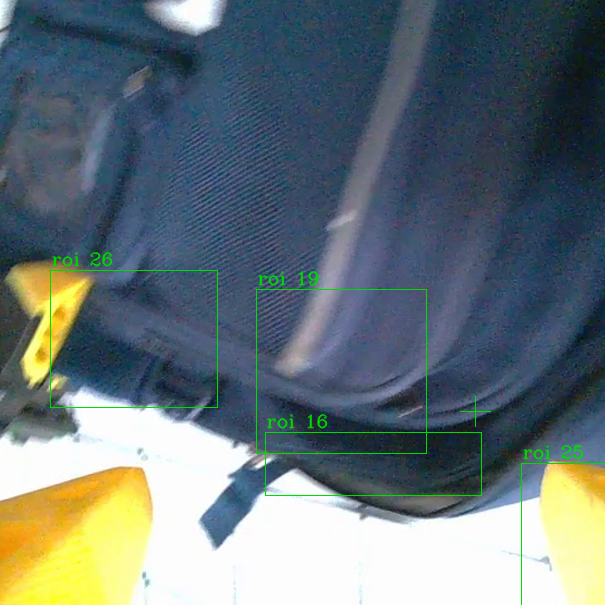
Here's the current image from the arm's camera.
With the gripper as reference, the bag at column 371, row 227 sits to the right.
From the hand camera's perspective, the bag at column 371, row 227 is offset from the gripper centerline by 0.7 inches up.
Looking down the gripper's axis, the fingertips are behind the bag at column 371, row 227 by 4.3 inches.
